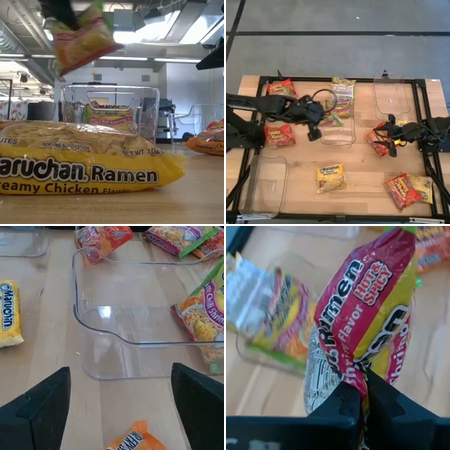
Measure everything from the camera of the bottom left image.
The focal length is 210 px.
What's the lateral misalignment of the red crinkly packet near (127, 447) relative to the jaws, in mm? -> right by 19
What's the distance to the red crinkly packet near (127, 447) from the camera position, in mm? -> 198
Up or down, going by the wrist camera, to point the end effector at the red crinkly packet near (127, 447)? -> down
